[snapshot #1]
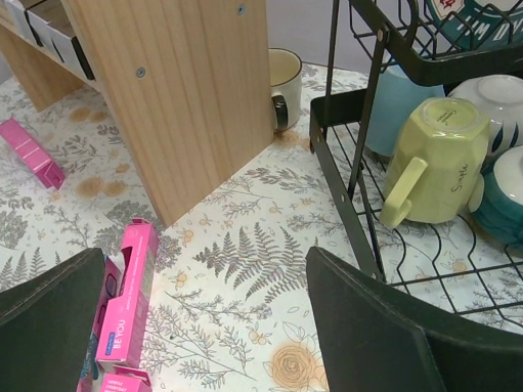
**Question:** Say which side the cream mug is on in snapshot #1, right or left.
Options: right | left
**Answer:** right

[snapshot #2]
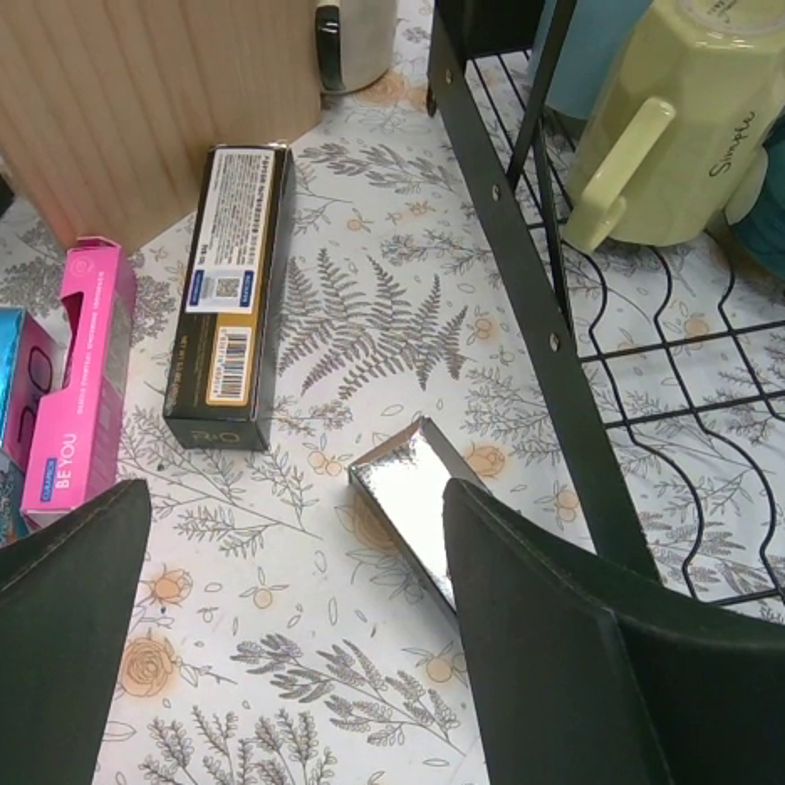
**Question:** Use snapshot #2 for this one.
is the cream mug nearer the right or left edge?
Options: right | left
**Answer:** right

